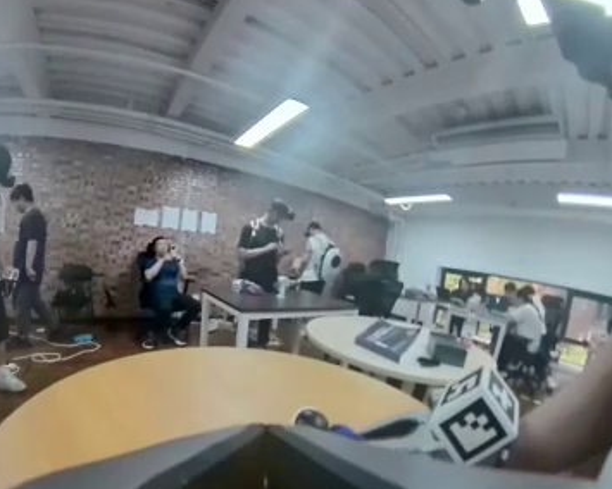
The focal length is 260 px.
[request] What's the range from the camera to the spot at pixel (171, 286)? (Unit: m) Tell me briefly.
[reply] It's about 2.5 m away.
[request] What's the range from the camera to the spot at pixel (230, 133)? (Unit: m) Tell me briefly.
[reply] It's about 3.8 m away.
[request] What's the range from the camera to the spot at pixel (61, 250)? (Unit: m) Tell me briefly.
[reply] It's about 2.3 m away.
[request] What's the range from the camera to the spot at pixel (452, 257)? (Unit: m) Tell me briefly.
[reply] It's about 5.1 m away.
